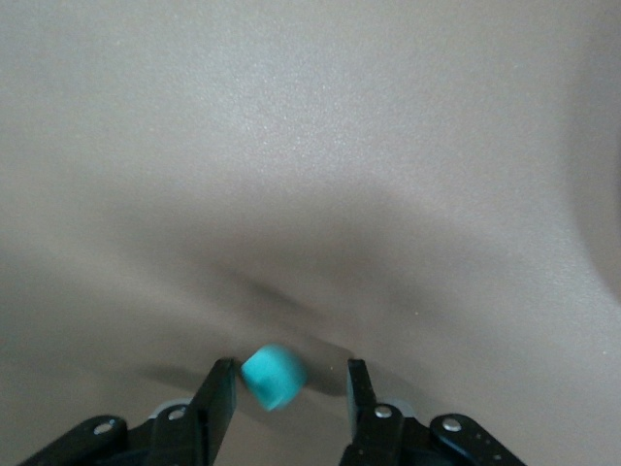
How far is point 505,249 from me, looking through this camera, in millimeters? About 151 mm.
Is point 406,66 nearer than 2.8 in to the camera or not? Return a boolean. false
